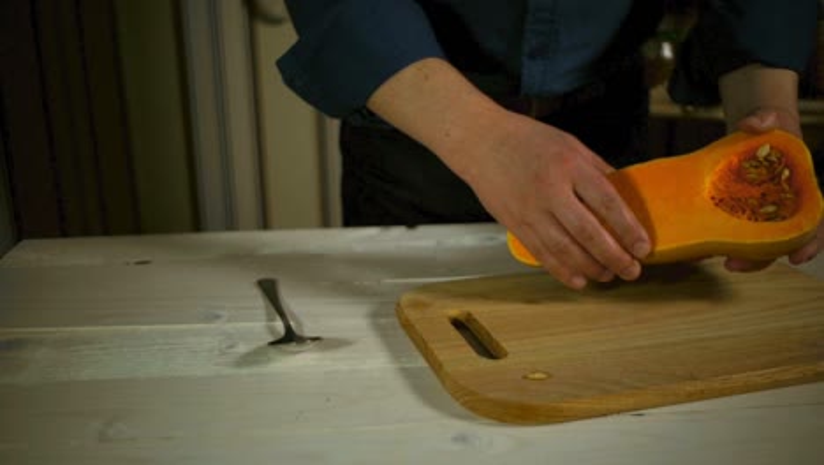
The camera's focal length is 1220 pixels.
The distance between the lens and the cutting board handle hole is 117 cm.
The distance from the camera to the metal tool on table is 120 cm.
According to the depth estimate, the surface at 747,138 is 123 cm from the camera.
